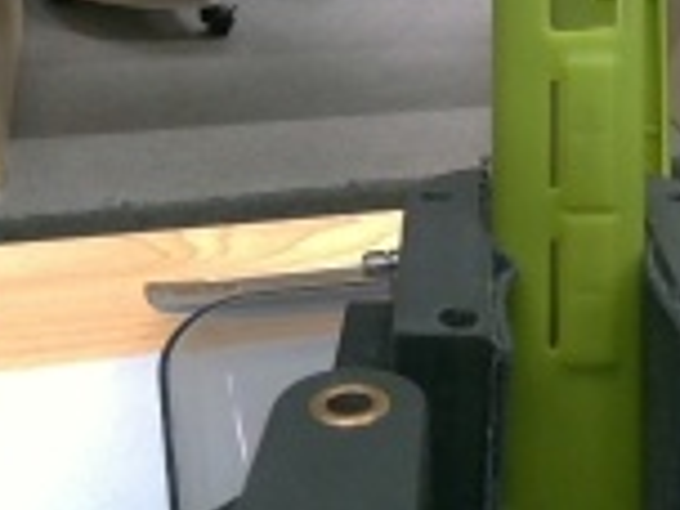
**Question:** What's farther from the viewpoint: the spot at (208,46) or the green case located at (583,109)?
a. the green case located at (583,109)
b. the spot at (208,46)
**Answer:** b

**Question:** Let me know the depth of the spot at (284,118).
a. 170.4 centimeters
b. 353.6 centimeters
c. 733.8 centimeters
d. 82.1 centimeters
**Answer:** a

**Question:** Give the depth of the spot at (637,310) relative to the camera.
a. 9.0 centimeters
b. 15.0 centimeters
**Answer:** a

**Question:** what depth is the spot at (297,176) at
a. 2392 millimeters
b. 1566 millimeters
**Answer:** b

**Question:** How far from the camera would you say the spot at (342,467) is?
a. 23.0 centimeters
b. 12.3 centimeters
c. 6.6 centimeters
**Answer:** c

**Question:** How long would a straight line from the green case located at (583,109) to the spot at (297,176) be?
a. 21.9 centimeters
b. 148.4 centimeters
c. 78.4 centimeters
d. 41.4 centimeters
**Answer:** b

